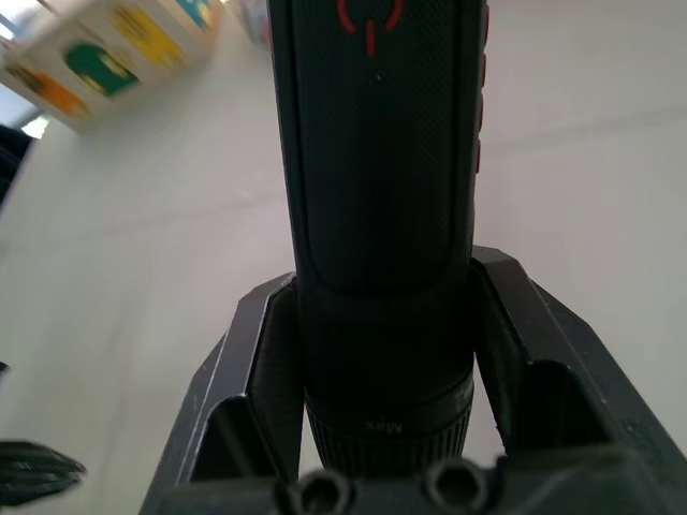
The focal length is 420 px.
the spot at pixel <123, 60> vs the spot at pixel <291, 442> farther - the spot at pixel <123, 60>
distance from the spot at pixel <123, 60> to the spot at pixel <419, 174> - 63.6 centimetres
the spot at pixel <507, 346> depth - 6.2 centimetres
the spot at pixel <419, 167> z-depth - 6.2 centimetres
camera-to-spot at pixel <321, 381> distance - 8.0 centimetres
